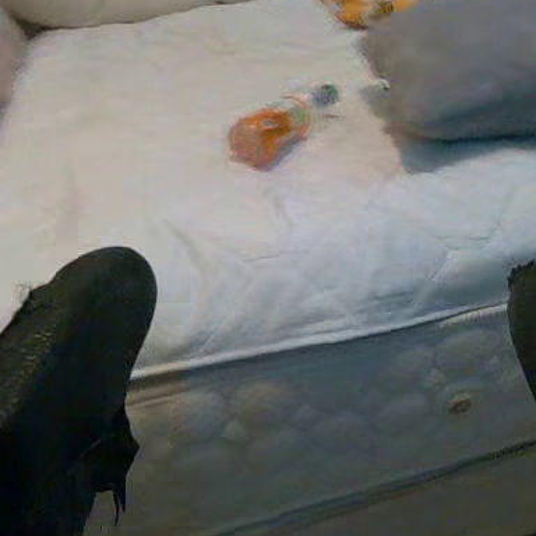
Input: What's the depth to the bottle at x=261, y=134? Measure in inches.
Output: Depth: 24.7 inches.
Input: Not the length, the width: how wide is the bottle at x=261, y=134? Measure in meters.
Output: Approximately 0.050 meters.
